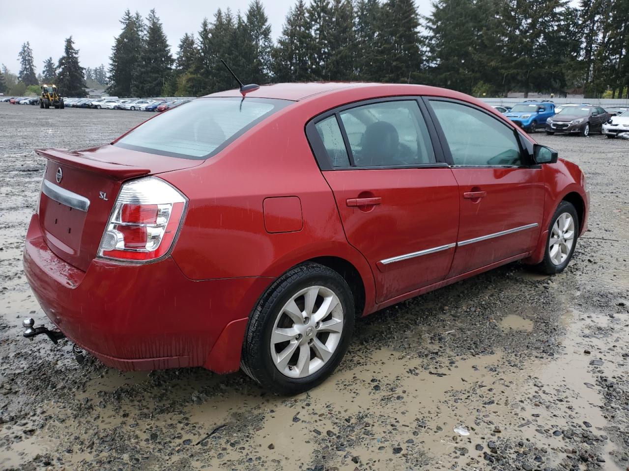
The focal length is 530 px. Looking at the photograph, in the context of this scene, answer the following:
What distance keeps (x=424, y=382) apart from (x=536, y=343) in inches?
38.9

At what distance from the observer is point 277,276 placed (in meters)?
2.58

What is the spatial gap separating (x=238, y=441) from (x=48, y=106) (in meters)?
62.3

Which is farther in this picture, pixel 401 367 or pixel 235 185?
pixel 401 367

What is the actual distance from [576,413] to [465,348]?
82 centimetres

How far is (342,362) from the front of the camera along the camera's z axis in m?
3.23

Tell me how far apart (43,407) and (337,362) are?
1538mm

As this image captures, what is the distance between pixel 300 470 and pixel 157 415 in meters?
0.83

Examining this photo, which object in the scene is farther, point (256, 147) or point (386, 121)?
point (386, 121)

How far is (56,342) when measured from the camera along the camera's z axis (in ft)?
9.27

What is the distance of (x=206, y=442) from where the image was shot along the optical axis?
247cm

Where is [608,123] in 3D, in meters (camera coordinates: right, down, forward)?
(12.61, -4.80, 22.89)

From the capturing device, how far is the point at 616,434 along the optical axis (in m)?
2.55

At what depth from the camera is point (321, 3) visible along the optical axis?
2798 inches

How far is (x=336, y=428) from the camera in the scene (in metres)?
2.58

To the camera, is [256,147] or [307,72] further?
[307,72]

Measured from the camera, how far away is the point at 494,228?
3.86m

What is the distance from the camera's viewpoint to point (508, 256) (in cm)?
419

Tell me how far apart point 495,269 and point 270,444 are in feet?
10.5

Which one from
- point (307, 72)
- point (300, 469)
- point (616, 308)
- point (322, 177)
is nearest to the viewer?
point (300, 469)

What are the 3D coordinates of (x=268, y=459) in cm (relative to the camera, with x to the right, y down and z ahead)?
(-21, 99, 236)

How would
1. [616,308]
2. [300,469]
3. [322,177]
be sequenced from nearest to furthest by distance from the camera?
1. [300,469]
2. [322,177]
3. [616,308]

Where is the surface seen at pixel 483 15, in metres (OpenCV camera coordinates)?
(20.09, -26.15, 63.25)
